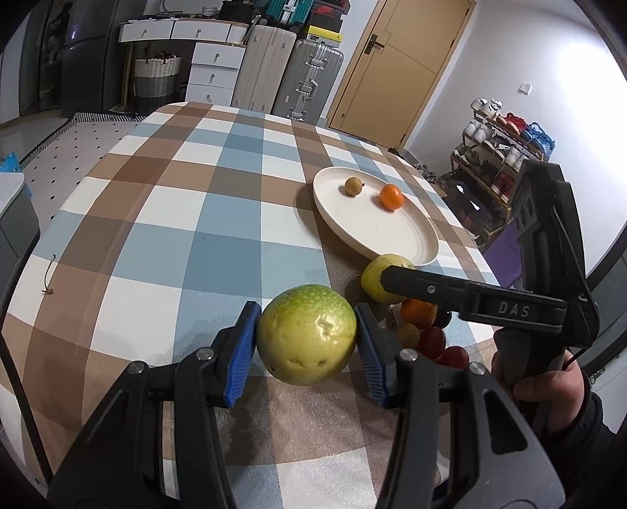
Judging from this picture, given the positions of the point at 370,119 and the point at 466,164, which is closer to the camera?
the point at 466,164

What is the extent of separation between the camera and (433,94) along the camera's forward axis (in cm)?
245.4

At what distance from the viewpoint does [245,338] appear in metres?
0.09

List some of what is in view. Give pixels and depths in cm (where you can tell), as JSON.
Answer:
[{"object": "green-yellow citrus fruit", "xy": [307, 334], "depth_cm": 8.8}, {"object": "guava", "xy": [376, 278]}]

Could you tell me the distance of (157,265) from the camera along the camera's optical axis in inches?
7.85

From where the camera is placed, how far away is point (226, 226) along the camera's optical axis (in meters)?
0.27

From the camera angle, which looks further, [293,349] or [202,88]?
[202,88]

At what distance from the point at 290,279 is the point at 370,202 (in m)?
0.24

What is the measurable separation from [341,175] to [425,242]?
0.19 m

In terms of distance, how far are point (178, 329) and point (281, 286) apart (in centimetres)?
10.9

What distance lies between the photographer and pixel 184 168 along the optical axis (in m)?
0.31

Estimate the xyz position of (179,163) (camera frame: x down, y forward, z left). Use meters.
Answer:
(-0.127, 0.320, 0.197)

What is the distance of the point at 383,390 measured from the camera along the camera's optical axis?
0.06m

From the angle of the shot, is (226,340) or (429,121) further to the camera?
(429,121)

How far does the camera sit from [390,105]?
2.60 m

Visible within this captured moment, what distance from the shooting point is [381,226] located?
0.38 meters

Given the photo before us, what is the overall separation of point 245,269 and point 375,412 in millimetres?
188

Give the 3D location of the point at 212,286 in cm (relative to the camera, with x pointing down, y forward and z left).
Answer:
(3.8, 20.9, 8.7)
